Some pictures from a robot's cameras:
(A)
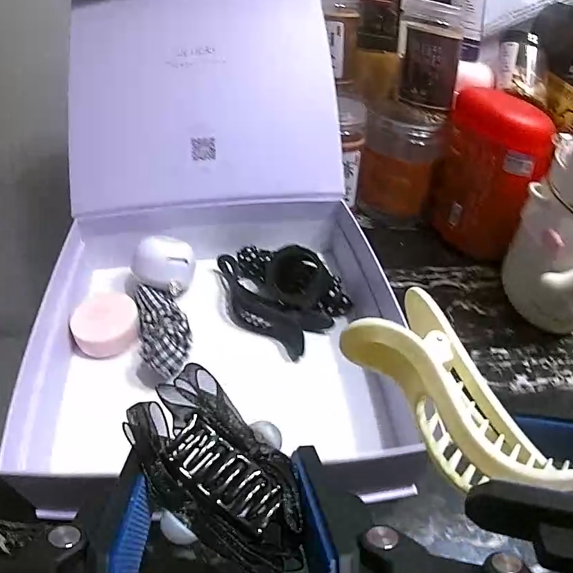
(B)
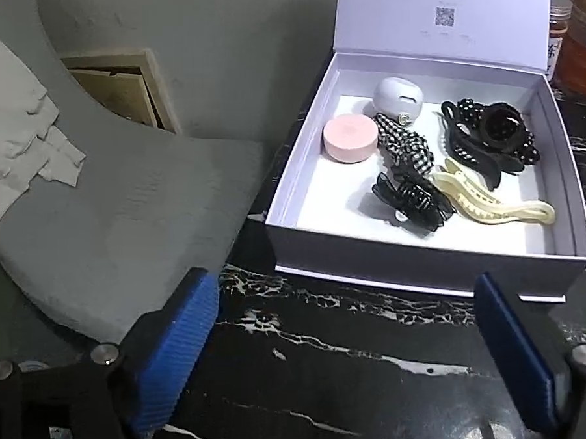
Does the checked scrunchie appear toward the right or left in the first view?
Left

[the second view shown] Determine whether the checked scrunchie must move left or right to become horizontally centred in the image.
Left

